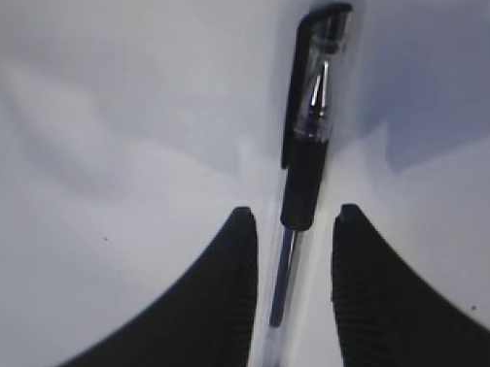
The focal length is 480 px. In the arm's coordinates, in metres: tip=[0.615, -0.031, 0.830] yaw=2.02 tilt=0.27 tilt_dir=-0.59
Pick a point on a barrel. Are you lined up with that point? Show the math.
Barrel: pixel (292, 214)
Going straight down, the gripper lands at: (304, 173)
Offset right in the picture ≈ -0.003 m
Offset up in the picture ≈ -0.014 m
Picture right, in the arm's axes = (cos(yaw), sin(yaw)) = (cos(2.02), sin(2.02)) = (-0.434, 0.901)
Picture up, in the arm's axes = (-sin(yaw), cos(yaw)) = (-0.901, -0.434)
Move = offset right × picture right + offset up × picture up = -0.003 × (-0.434, 0.901) + (-0.014) × (-0.901, -0.434) = (0.014, 0.003) m
Target = tip + move = (0.615, -0.031) + (0.014, 0.003) = (0.629, -0.028) m
Length of the move = √(0.014² + 0.003²) = 0.014 m
Lined up (within 0.02 m)? 0.014 < 0.02, so yes
